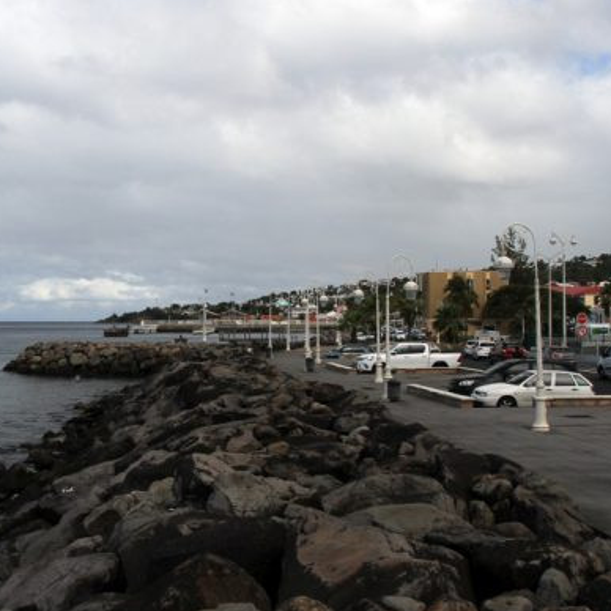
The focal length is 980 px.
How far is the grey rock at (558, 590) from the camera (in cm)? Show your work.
Edges: (535, 593), (577, 593)
True size: about 30.4 cm
Size in the image = 577 - 535 = 42 px
Distance = focal length * true size / size in the image = 980 * 30.4 / 42 = 709.3 cm
